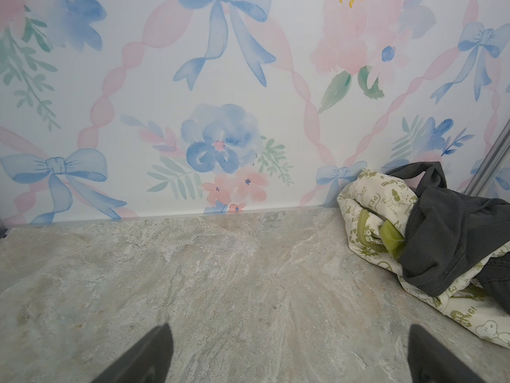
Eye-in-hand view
<question>Is the dark grey cloth at (457,227) left or right of the robot hand?</question>
<answer>right</answer>
<question>How far in front of the end effector tip, along its axis, is the dark grey cloth at (457,227) in m? Roughly is fine.</question>
<answer>0.28</answer>
